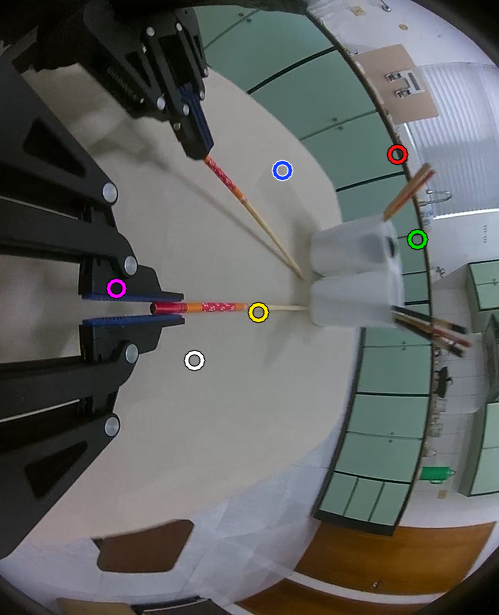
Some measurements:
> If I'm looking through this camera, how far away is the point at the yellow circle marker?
Somewhere near 0.234 meters.
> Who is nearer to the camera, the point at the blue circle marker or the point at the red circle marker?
That's the point at the blue circle marker.
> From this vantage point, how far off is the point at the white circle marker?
Roughly 0.177 meters.
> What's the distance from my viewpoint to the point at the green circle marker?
About 1.314 meters from the camera.
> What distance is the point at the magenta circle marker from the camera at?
Roughly 0.072 meters.
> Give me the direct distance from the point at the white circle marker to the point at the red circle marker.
Straight line: 1.571 meters.
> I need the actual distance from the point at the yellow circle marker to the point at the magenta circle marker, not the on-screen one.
Best guess: 0.173 meters.
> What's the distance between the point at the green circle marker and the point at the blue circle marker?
I'd say 1.654 meters.
